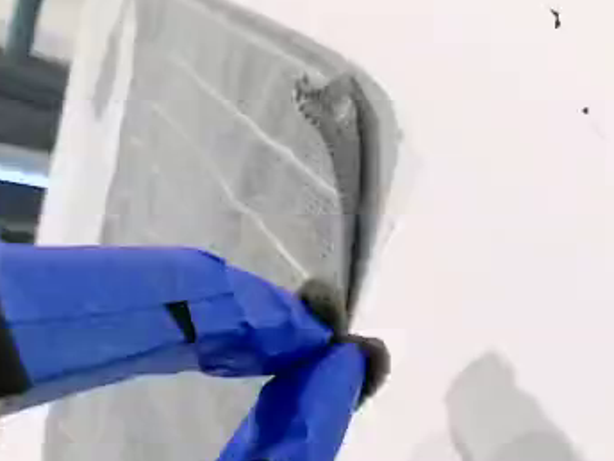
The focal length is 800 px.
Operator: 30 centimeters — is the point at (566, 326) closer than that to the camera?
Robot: yes
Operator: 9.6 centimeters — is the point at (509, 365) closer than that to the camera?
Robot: no
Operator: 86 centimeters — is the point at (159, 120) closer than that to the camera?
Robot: yes
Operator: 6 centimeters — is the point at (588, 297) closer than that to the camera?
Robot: no
